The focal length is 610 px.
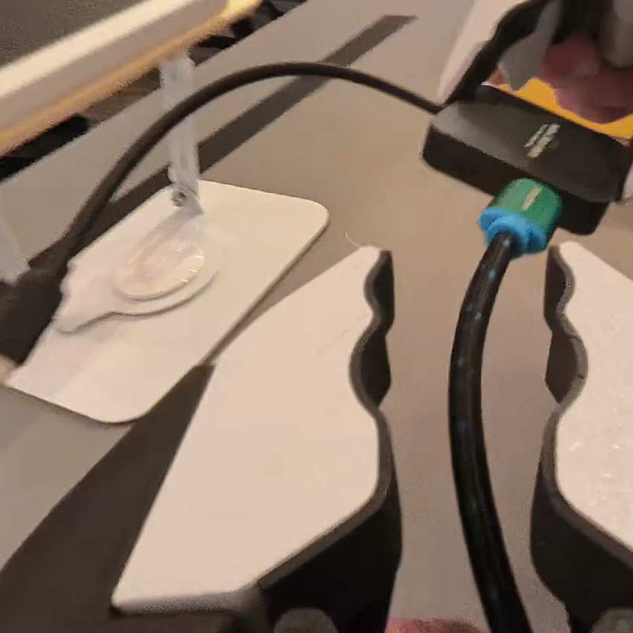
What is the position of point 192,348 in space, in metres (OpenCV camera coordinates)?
(-0.072, 0.020, 0.422)

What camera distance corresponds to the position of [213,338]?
424 millimetres

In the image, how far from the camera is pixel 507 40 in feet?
0.685

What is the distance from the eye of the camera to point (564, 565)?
2.64 inches

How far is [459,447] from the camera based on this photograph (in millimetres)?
110

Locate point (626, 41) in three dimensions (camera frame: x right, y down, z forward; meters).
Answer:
(0.135, -0.121, 0.238)

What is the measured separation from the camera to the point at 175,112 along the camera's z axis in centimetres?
40.9

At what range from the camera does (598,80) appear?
0.849 ft

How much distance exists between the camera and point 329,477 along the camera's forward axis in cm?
7.7

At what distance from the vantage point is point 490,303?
0.131 meters

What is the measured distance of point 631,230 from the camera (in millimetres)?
396
